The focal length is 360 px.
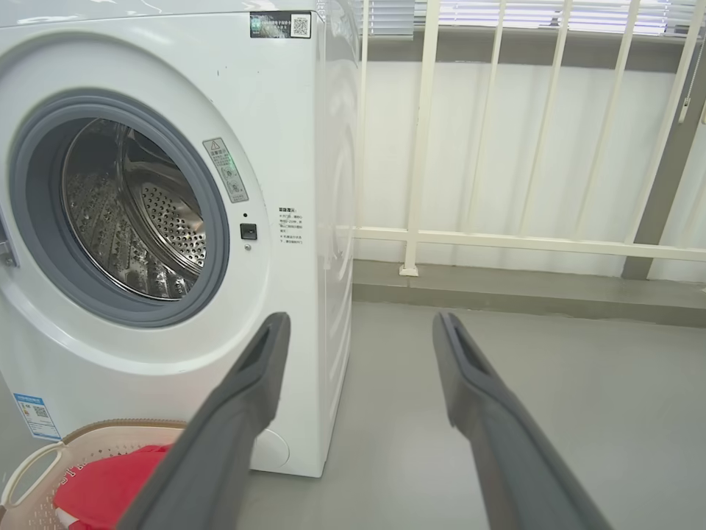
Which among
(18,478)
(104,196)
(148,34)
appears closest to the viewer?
(148,34)

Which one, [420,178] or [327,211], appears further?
[420,178]

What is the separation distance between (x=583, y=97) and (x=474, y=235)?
553 mm

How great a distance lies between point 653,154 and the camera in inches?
46.99

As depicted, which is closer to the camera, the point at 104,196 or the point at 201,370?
the point at 201,370

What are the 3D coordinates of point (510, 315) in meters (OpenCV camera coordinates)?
(0.535, 0.171, 1.242)

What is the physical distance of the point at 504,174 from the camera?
1254 millimetres

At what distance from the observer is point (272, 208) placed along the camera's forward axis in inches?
17.29

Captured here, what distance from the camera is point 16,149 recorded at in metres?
0.460

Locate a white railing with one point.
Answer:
(540, 244)

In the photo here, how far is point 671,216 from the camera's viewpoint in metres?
1.259

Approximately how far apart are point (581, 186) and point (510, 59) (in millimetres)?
495

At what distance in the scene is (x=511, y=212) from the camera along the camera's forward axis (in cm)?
129.9

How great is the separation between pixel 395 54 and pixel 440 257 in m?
0.733

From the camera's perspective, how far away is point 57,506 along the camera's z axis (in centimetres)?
47.1

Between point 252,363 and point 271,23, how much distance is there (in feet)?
1.319

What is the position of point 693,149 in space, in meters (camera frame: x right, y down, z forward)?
(1.131, -0.383, 1.169)

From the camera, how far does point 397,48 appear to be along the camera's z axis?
1.140 m
